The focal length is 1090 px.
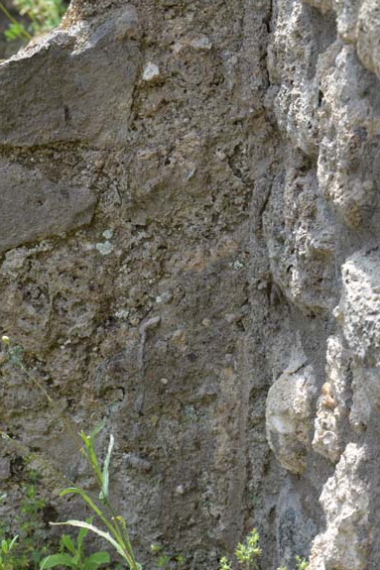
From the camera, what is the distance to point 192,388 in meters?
2.08

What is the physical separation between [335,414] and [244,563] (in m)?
0.61

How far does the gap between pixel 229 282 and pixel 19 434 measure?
51 centimetres

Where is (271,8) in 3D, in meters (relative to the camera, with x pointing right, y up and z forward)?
(0.14, 0.48, 1.88)

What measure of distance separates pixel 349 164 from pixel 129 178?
0.62m

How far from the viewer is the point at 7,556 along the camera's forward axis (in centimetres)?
205

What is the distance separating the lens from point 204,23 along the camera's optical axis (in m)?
1.92

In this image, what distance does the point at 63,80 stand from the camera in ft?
6.40

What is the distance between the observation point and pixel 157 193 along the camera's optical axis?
2.00 m

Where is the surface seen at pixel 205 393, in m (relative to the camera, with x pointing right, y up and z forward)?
(0.03, -0.21, 2.08)

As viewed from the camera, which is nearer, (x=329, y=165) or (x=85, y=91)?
(x=329, y=165)

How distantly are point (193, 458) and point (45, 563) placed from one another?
1.12 feet

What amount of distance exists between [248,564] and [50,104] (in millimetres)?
927

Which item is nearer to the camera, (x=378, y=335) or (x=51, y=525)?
(x=378, y=335)

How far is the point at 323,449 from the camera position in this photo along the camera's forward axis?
1.63 metres

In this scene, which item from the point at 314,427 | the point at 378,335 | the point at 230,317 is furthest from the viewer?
the point at 230,317

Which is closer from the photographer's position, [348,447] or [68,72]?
[348,447]

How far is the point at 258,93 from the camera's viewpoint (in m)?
1.92

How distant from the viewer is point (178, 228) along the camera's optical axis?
2027mm

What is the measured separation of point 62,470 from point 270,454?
414 millimetres

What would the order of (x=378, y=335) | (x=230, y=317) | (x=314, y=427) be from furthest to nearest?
1. (x=230, y=317)
2. (x=314, y=427)
3. (x=378, y=335)

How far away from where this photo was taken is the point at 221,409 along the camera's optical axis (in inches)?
82.1

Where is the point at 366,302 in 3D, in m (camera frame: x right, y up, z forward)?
(0.23, -0.02, 1.39)
